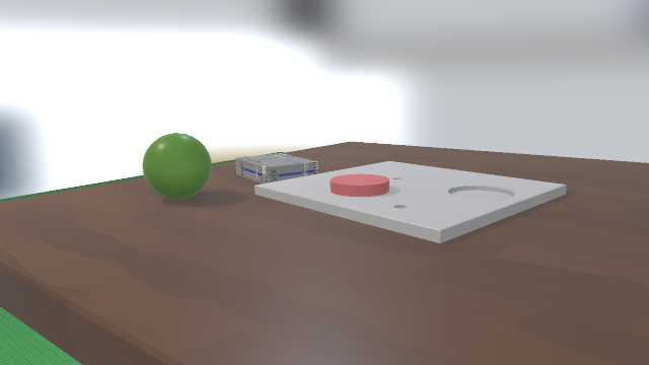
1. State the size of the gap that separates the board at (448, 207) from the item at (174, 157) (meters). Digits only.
0.039
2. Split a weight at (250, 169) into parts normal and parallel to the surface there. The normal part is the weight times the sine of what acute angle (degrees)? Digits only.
0
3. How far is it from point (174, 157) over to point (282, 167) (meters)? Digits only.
0.112
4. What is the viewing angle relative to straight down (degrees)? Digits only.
79
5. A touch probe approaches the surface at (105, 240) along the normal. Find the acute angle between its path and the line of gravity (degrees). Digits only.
0
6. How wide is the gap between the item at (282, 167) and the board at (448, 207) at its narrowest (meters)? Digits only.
0.007
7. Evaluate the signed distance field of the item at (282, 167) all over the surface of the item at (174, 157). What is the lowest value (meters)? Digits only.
0.056
